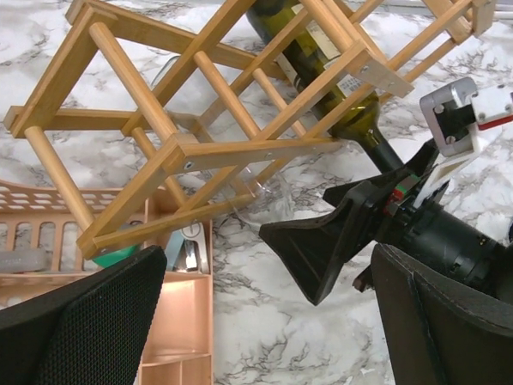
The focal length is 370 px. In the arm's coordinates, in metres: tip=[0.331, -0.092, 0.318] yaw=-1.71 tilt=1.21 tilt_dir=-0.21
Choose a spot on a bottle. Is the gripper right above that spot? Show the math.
Bottle: pixel (310, 54)
Spot straight below the gripper: (223, 305)
Offset right in the picture ≈ 0.077 m
Offset up in the picture ≈ 0.268 m
Picture right, in the arm's axes = (cos(yaw), sin(yaw)) = (cos(-1.71), sin(-1.71)) = (-0.139, -0.990)
Picture up, in the arm's axes = (-sin(yaw), cos(yaw)) = (0.990, -0.139)
Move = offset right · picture right + offset up · picture up = 0.077 · (-0.139, -0.990) + 0.268 · (0.990, -0.139) = (0.255, -0.113) m
New position = tip + move = (0.331, -0.092) + (0.255, -0.113) = (0.586, -0.205) m
Distance to move = √(0.255² + (-0.113)²) = 0.279 m
Lined up (within 0.02 m)? 0.279 ≥ 0.02, so no
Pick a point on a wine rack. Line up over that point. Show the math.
Wine rack: pixel (104, 24)
Spot straight below the gripper: (223, 305)
Offset right in the picture ≈ -0.100 m
Offset up in the picture ≈ 0.162 m
Picture right, in the arm's axes = (cos(yaw), sin(yaw)) = (cos(-1.71), sin(-1.71)) = (-0.139, -0.990)
Picture up, in the arm's axes = (-sin(yaw), cos(yaw)) = (0.990, -0.139)
Move = offset right · picture right + offset up · picture up = -0.100 · (-0.139, -0.990) + 0.162 · (0.990, -0.139) = (0.174, 0.076) m
New position = tip + move = (0.331, -0.092) + (0.174, 0.076) = (0.505, -0.016) m
Distance to move = √(0.174² + 0.076²) = 0.190 m
Lined up to begin with (within 0.02 m)? 0.190 ≥ 0.02, so no
